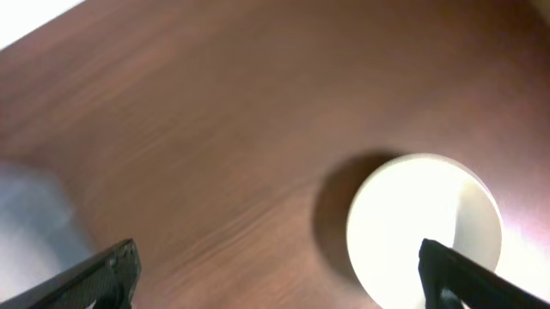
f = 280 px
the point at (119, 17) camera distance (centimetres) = 42.3
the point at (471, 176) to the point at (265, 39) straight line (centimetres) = 35.5
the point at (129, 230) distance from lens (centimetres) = 38.4
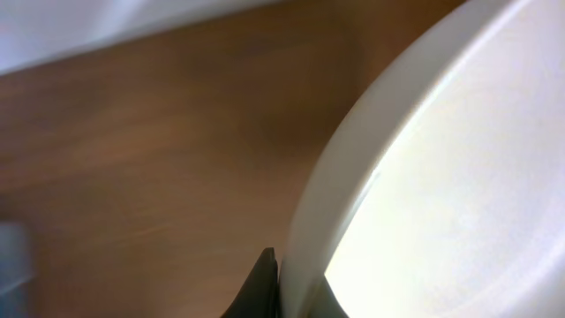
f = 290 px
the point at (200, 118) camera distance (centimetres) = 36.0
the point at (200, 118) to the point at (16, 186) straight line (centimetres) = 25.5
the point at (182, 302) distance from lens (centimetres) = 33.9
